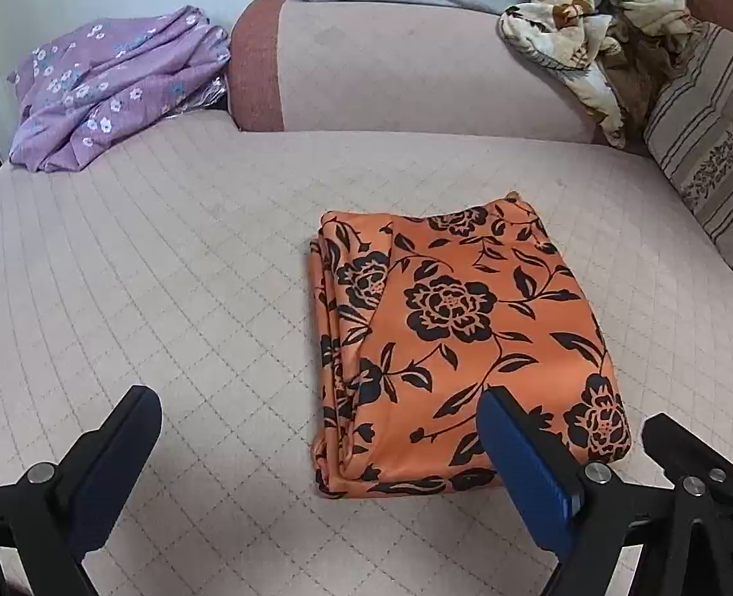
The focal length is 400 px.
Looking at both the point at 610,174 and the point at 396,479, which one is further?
the point at 610,174

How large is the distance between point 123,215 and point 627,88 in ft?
3.024

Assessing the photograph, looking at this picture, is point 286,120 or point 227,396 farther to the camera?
point 286,120

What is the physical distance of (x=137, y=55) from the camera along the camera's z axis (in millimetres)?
524

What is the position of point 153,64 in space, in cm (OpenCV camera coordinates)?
(-33.6, -37.9, 49.8)

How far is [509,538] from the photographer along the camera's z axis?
217mm

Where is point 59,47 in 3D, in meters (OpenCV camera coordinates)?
(-0.607, -0.508, 0.503)

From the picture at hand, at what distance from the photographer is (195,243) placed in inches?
15.09

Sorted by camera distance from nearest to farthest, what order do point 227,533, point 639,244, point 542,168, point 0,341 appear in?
point 227,533
point 0,341
point 639,244
point 542,168

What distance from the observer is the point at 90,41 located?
1.710 feet

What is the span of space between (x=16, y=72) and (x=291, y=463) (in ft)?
3.223

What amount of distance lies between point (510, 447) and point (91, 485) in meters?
0.098

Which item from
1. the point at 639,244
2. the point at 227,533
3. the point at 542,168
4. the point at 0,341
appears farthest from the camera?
the point at 542,168

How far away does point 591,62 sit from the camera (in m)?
0.601

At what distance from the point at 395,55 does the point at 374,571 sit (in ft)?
2.188

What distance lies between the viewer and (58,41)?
0.512 m

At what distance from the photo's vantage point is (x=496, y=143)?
0.625 meters

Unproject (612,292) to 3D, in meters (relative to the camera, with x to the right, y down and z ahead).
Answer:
(0.275, -0.002, 0.383)

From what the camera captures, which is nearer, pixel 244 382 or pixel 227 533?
pixel 227 533

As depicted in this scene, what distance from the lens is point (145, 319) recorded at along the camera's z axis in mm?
310

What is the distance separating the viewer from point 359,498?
0.765 ft

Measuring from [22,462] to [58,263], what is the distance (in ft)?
0.786

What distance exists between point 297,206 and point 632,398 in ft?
1.329
